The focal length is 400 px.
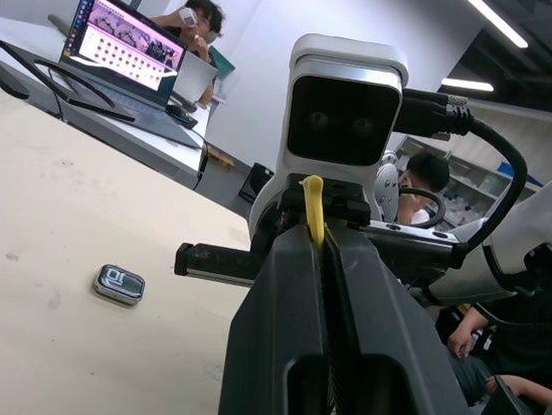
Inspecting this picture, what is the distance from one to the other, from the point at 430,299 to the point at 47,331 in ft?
0.968

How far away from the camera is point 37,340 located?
10.08 inches

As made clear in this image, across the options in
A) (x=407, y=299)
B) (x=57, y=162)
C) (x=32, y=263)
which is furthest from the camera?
(x=57, y=162)

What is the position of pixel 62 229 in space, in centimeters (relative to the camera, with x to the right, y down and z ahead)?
(-20.5, 2.1, 37.8)

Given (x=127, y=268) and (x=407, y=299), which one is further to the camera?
(x=127, y=268)

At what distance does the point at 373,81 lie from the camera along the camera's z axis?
13.9cm

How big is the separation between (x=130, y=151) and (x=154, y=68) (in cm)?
39.0

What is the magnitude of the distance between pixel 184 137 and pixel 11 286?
82.2 centimetres

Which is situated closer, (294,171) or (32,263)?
(294,171)

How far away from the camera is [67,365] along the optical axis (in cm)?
25.3

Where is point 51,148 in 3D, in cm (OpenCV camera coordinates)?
(-29.9, -7.8, 52.0)

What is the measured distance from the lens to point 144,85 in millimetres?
1149

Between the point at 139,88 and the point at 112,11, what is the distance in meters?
0.210

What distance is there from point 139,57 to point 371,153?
1118 millimetres

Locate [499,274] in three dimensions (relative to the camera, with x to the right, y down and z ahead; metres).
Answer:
(0.161, 0.048, 0.279)

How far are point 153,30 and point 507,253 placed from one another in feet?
3.658

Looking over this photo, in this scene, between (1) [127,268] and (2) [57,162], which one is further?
(2) [57,162]

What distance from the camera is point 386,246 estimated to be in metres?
0.181

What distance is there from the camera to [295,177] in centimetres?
17.2

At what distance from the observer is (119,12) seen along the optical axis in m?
1.031

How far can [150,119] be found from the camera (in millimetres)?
1032

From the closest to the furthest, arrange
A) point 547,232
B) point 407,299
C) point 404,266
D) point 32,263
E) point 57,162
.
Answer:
1. point 407,299
2. point 404,266
3. point 547,232
4. point 32,263
5. point 57,162

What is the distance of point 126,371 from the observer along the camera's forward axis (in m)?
0.276
